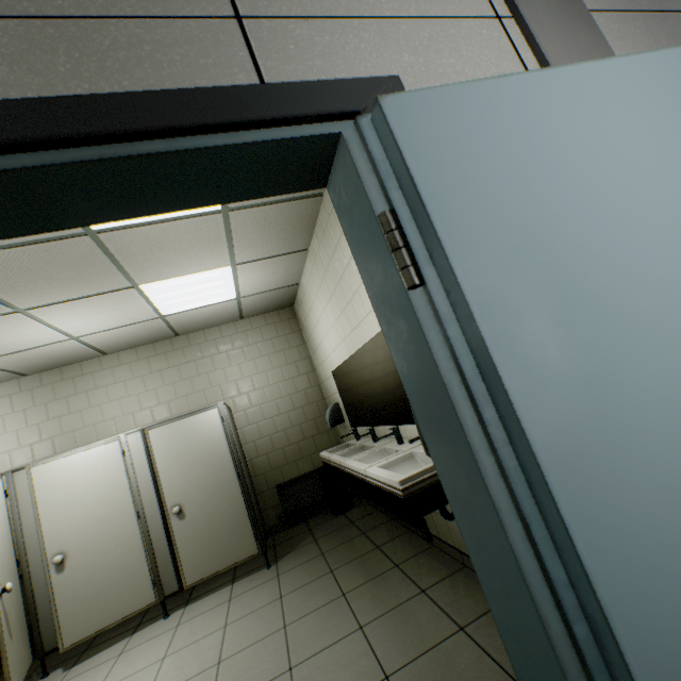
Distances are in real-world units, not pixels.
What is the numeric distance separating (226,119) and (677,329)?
41.2 inches

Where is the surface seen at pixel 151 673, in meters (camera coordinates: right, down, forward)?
(-1.48, 2.61, 2.67)

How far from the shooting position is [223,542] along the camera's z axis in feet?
12.5

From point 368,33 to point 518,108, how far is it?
18.3 inches

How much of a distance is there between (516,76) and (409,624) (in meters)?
2.81

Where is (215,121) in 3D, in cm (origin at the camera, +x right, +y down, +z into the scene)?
(-26, -46, 72)

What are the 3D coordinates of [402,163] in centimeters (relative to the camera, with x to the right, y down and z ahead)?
(13, -38, 72)

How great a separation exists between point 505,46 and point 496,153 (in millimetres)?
593

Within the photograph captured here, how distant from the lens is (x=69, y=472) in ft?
11.8

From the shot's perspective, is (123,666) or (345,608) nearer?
(345,608)

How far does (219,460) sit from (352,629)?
91.7 inches

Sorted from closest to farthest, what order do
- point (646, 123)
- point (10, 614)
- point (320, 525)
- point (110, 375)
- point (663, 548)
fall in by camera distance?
point (663, 548)
point (646, 123)
point (10, 614)
point (320, 525)
point (110, 375)

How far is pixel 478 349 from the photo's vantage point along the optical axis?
669 mm

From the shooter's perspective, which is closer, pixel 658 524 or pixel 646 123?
pixel 658 524

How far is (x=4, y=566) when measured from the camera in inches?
118

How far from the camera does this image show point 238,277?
4.14 m

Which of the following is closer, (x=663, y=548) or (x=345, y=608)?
(x=663, y=548)

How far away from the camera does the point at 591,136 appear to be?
0.80 meters

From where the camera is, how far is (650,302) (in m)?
0.72

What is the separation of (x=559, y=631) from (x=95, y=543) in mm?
4373

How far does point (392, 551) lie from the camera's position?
3.20 metres

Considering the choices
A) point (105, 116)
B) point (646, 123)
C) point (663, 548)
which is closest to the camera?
point (663, 548)

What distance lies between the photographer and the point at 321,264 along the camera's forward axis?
379 centimetres
